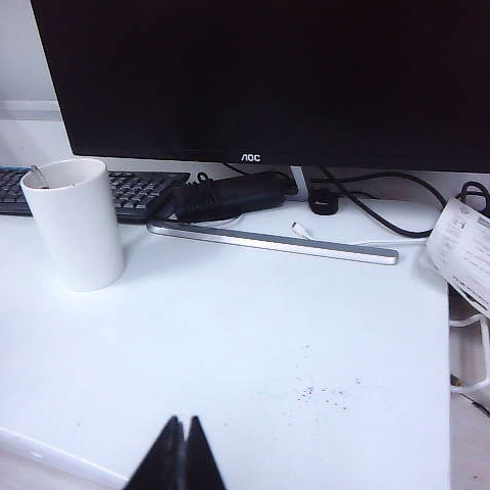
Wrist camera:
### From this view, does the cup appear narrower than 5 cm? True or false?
False.

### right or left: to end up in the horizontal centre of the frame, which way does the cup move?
right

